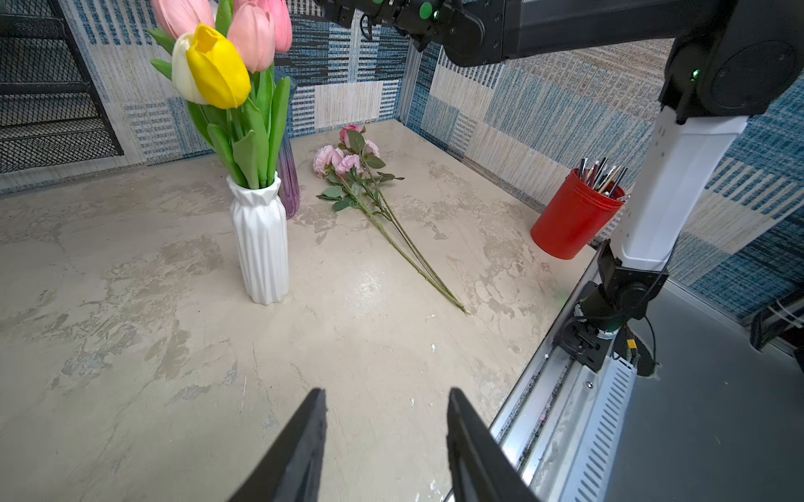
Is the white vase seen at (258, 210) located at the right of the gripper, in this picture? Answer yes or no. no
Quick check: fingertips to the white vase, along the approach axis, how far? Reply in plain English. The fingertips would come level with the white vase after a forward move of 22.3 cm.
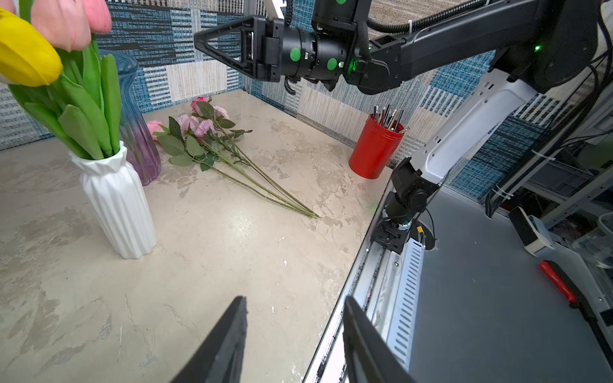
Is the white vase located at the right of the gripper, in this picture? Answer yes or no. no
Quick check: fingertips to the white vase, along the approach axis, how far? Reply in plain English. The fingertips would come level with the white vase after a forward move of 16.9 cm.
